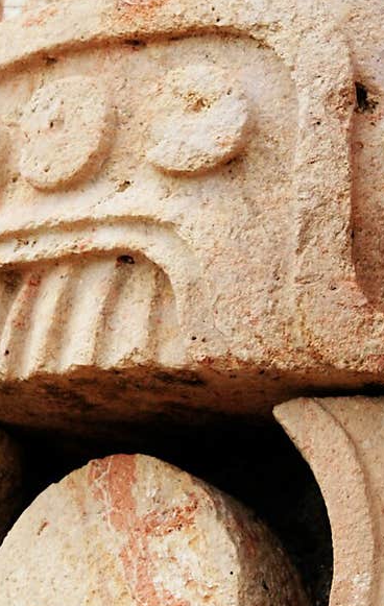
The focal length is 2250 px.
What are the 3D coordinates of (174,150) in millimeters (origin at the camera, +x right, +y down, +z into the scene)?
(-21, -182, 2685)

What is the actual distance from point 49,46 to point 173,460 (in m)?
0.60

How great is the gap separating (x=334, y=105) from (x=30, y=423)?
0.63 meters

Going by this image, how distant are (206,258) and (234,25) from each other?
30cm

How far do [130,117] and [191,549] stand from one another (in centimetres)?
53

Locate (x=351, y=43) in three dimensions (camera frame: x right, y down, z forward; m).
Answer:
(0.19, -0.31, 2.68)

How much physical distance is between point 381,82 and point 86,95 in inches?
14.5

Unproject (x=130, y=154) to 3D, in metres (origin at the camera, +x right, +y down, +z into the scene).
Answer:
(-0.07, -0.18, 2.73)

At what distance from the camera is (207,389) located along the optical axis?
2705mm

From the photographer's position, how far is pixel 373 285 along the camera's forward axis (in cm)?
261

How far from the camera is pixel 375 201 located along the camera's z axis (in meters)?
2.64

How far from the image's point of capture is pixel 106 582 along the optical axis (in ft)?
8.89

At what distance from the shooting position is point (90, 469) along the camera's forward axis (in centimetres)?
282

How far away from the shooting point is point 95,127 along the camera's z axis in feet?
9.00

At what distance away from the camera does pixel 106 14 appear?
281cm

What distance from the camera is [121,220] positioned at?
8.84 feet

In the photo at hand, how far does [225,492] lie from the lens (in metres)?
2.90

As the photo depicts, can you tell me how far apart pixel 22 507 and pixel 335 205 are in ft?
2.36
